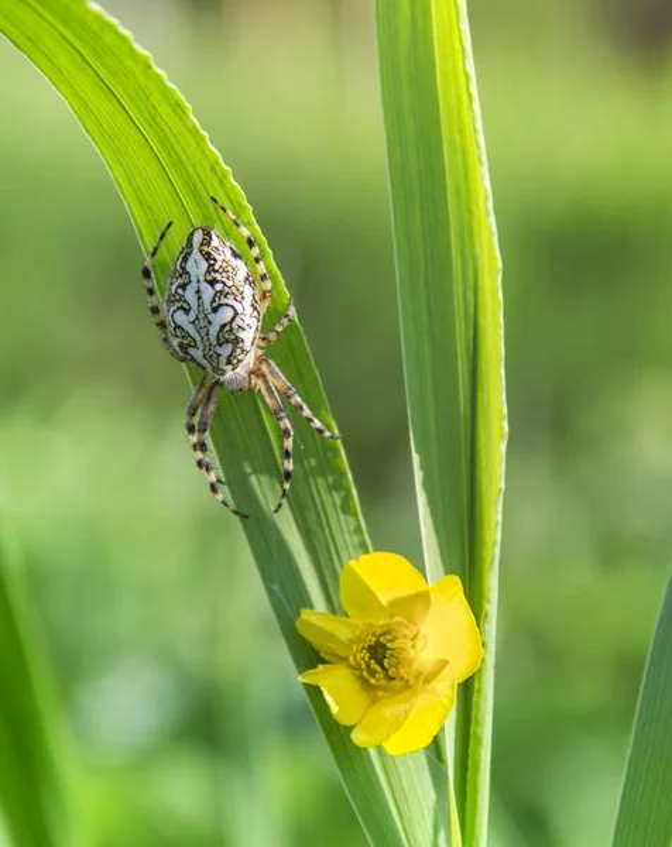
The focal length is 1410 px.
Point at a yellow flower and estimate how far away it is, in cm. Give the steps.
Pixel: (393, 652)
Edge pixels: (390, 753), (396, 555)
Span in pixels = sqrt((396 - 390)^2 + (753 - 555)^2) = 198 px
Actual span ≈ 1.6 cm
Depth = focal length * actual span / span in pixels = 1410 * 1.6 / 198 = 11.4 cm
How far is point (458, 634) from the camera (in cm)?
11.3
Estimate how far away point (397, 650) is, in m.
0.12
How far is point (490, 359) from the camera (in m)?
0.12
